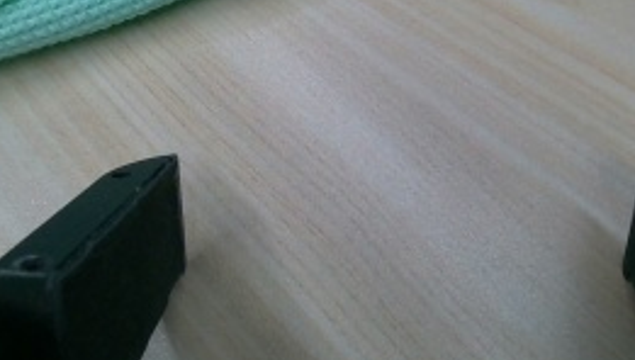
### Please report the distance between the lens and the surface at [83, 23].
A) 7.5 centimetres
B) 12.5 centimetres
C) 4.6 centimetres
B) 12.5 centimetres

### Please report the distance between the lens and the surface at [334, 164].
A) 7.3 centimetres
B) 11.2 centimetres
B) 11.2 centimetres

### Please report the distance between the lens and the surface at [517, 290].
A) 9.9 centimetres
B) 3.3 centimetres
C) 1.9 centimetres
D) 5.7 centimetres
A) 9.9 centimetres

### Please report the distance between the lens and the surface at [42, 190].
A) 11.3 centimetres
B) 17.1 centimetres
A) 11.3 centimetres

### Please report the distance between the lens and the surface at [616, 25].
A) 6.6 centimetres
B) 12.3 centimetres
B) 12.3 centimetres

### Please report the distance between the lens and the surface at [334, 251].
A) 10.4 centimetres
B) 6.6 centimetres
C) 16.5 centimetres
D) 4.1 centimetres
A) 10.4 centimetres

### Give me the depth of the surface at [502, 285].
A) 9.9 centimetres
B) 19.5 centimetres
C) 5.0 centimetres
D) 38.2 centimetres
A) 9.9 centimetres

